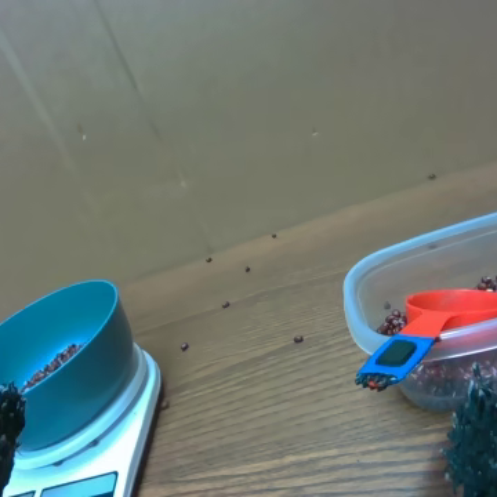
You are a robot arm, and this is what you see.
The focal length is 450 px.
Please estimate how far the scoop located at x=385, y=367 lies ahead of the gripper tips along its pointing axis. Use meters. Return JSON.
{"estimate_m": 0.095}
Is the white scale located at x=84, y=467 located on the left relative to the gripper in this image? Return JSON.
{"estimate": true}
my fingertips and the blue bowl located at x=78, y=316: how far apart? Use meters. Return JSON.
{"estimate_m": 0.401}
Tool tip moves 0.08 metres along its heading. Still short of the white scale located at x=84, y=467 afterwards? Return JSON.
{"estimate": true}
